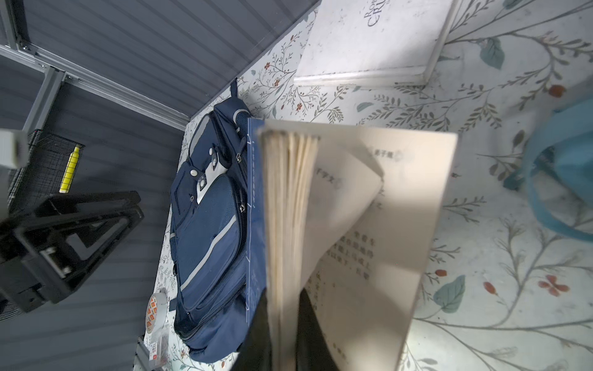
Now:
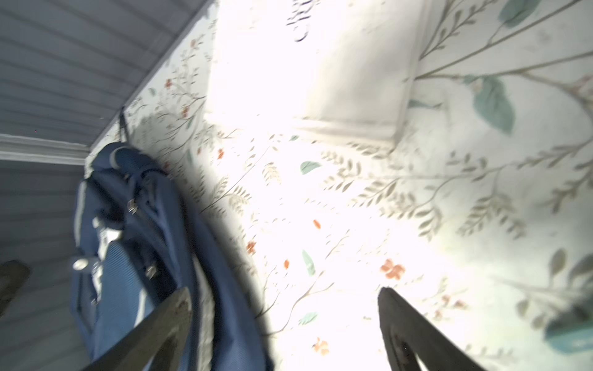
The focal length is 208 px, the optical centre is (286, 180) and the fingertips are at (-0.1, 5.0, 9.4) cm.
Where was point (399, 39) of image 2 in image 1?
[436, 17]
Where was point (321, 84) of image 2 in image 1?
[381, 49]
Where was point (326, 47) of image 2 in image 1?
[389, 27]
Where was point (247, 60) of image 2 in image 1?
[332, 41]
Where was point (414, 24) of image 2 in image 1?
[447, 8]
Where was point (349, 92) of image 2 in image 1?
[399, 52]
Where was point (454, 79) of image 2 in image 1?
[470, 41]
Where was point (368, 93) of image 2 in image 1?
[411, 50]
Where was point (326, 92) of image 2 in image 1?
[384, 54]
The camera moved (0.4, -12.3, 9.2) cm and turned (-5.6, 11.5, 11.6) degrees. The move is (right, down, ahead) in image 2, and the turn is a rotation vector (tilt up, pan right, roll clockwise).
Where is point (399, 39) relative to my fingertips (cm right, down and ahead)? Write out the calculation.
Match in image 1: (436, 17)
Lens distortion: small, but non-square pixels can throw off triangulation
Depth: about 13.5 cm
Right of the camera: about 7.3 cm
Down from the camera: about -8.6 cm
From the fingertips = (right, down, depth) - fingertips = (7.3, -8.6, 13.5) - (-0.1, 5.0, 9.4) = (7.4, -13.6, 4.1) cm
If I closed now, would that point be between the fingertips? no
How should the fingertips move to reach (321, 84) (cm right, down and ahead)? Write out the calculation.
Match in image 1: (381, 49)
Lens distortion: small, but non-square pixels can throw off triangulation
Depth: about 16.6 cm
Right of the camera: about 2.8 cm
Down from the camera: about -7.2 cm
From the fingertips = (right, down, depth) - fingertips = (2.8, -7.2, 16.6) - (-0.1, 5.0, 9.4) = (2.9, -12.2, 7.2) cm
If I closed now, would that point be between the fingertips? no
